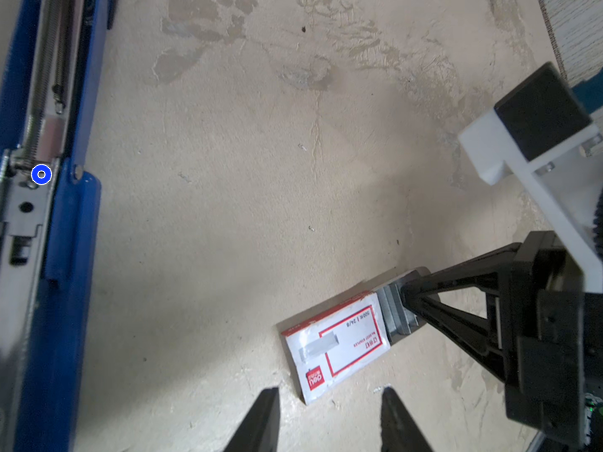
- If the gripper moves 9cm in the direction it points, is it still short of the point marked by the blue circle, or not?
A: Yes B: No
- B
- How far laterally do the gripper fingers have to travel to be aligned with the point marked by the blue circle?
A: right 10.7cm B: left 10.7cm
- B
